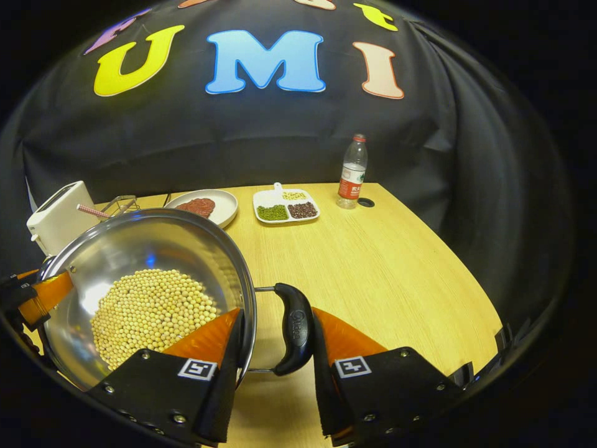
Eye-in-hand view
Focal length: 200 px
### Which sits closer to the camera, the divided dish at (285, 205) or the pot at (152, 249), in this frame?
pot

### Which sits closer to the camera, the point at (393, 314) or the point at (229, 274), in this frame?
point at (229, 274)

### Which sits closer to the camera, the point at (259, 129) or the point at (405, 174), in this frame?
point at (259, 129)

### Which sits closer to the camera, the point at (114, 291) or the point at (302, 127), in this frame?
point at (114, 291)

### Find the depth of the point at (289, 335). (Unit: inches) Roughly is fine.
4

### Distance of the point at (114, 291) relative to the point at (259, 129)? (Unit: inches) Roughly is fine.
22

